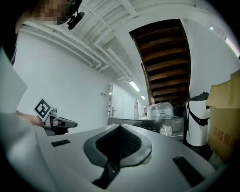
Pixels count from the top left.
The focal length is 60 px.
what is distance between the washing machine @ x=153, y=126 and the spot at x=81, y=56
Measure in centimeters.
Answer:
They're about 190.2 cm apart.
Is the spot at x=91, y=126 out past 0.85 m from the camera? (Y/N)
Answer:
Y
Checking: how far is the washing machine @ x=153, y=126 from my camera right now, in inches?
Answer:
Around 10.4 in.
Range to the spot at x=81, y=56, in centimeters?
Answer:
The camera is 111.0 cm from the spot at x=81, y=56.
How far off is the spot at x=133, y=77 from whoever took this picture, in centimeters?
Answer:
237.6 cm, roughly.
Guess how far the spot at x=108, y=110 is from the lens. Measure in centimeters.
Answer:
I'd estimate 180.6 cm.
